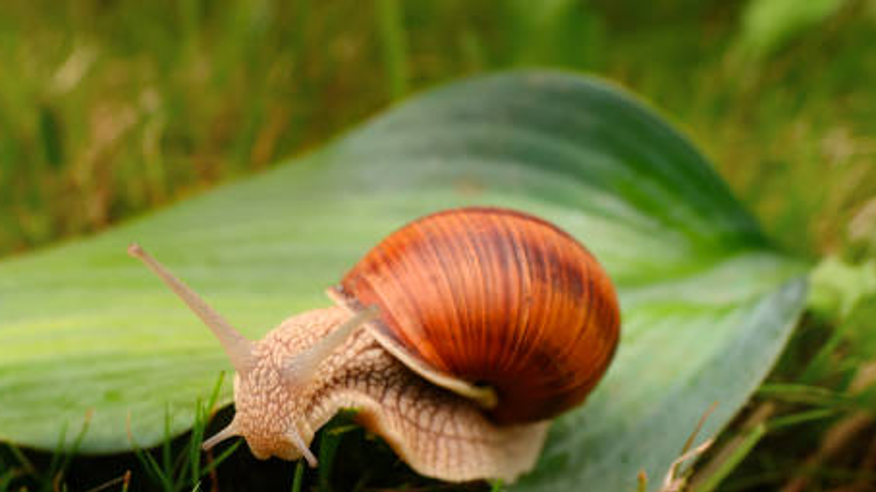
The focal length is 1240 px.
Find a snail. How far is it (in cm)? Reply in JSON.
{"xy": [431, 348], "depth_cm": 17.1}
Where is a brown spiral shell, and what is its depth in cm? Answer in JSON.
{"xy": [492, 305], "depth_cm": 16.7}
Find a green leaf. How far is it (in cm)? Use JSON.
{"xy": [307, 234], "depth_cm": 20.3}
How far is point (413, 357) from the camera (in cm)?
17.2
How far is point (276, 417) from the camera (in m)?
0.164
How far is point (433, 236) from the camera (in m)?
0.167
